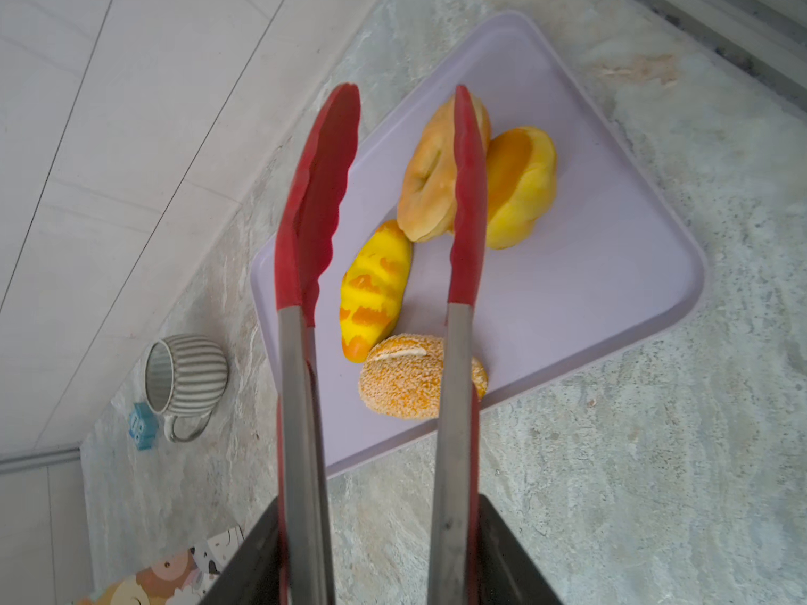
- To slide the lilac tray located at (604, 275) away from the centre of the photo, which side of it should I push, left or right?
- left
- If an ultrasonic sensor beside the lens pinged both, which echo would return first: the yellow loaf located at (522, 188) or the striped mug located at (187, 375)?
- the yellow loaf
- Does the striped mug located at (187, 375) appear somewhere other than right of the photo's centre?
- yes
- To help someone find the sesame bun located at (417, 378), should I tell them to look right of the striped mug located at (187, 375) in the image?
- yes
